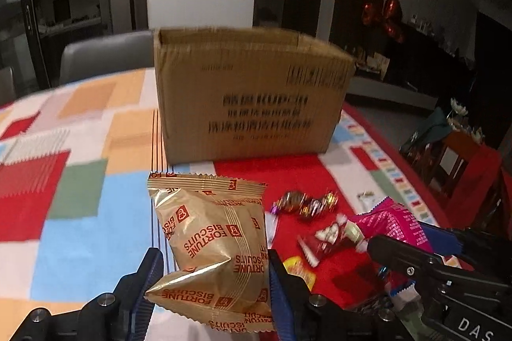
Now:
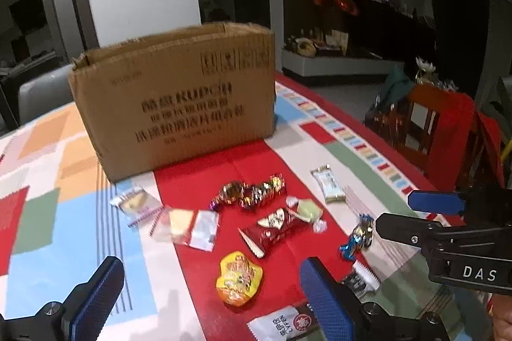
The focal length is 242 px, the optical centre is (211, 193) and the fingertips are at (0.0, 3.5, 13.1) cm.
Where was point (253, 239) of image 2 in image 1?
[310, 249]
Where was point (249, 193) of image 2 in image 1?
[308, 205]
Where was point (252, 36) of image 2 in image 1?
[336, 59]
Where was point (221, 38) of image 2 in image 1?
[311, 54]
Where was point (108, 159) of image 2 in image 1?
[174, 141]
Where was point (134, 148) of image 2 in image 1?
[203, 136]
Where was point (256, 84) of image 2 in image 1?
[327, 103]
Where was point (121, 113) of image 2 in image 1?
[202, 100]
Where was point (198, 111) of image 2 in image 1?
[272, 116]
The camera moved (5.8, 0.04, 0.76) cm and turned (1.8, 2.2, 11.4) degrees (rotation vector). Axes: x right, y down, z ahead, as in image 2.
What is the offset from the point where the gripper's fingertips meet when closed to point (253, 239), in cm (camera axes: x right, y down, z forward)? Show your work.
Same point in image 1: (310, 249)
Lens distortion: too large to triangulate
Depth ≈ 20.6 cm
Right of the camera ≈ 3.6 cm
Down from the camera ≈ 4.1 cm
Offset = (right, down, depth) - fingertips = (3.6, 4.1, 20.6) - (0.0, 3.5, 13.1) = (3.6, 0.6, 7.5) cm
Between the fingers? no
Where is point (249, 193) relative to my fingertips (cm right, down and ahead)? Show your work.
Same point in image 1: (308, 205)
Lens distortion: too large to triangulate
Depth ≈ 24.4 cm
Right of the camera = (x - centre x) × depth / focal length = (249 - 211) × 24.4 / 242 = 3.8 cm
Down from the camera = (y - centre y) × depth / focal length = (193 - 193) × 24.4 / 242 = 0.0 cm
Offset = (right, down, depth) - fingertips = (3.8, 0.0, 24.4) - (0.0, 3.5, 13.1) = (3.8, -3.5, 11.3) cm
Between the fingers? no
